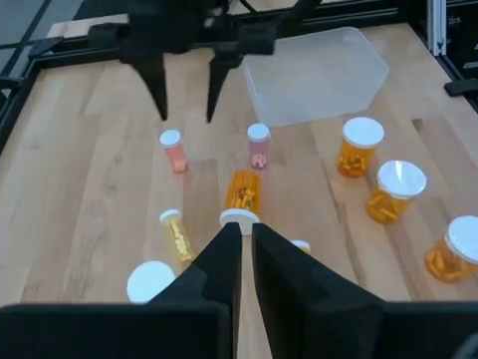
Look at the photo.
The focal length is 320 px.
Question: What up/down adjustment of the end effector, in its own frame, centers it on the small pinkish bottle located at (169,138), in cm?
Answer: The up/down offset of the small pinkish bottle located at (169,138) from the tool axis, in the end effector's frame, is 3.0 cm down.

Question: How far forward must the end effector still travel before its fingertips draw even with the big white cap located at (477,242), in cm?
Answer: 14.7 cm ahead.

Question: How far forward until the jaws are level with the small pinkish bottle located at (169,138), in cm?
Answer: The small pinkish bottle located at (169,138) is 30.2 cm ahead.

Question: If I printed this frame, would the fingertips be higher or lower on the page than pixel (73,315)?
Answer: In the frame, the fingertips appear higher than pixel (73,315).

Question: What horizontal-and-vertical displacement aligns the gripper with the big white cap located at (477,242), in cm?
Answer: Move 21.6 cm right and 8.9 cm down to align with the big white cap located at (477,242).

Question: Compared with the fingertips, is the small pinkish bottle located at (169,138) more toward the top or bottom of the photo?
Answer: The small pinkish bottle located at (169,138) is closer to the top edge than the fingertips.

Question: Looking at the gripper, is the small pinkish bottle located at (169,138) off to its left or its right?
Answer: The small pinkish bottle located at (169,138)? left.

